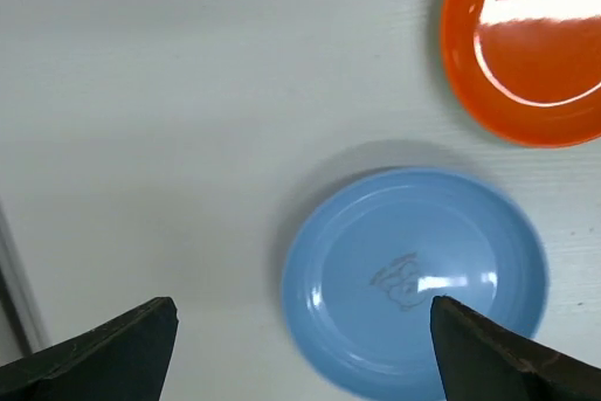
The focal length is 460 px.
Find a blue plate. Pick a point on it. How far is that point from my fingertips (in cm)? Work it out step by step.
Where the fingertips would meet: pixel (299, 305), depth ≈ 14.9 cm
Blue plate: pixel (403, 237), depth ≈ 34.7 cm
Forward = object depth - fingertip depth = 34.7 - 14.9 = 19.8 cm
Right of the fingertips ≈ 7.1 cm
Down from the fingertips ≈ -3.0 cm
Distance = √(forward² + right² + down²) = √(19.8² + 7.1² + (-3.0)²) = 21.2 cm
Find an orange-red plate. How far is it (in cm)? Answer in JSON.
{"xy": [557, 55], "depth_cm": 29.2}
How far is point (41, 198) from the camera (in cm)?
36.0
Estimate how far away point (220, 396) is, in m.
0.421
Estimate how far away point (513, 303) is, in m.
0.354
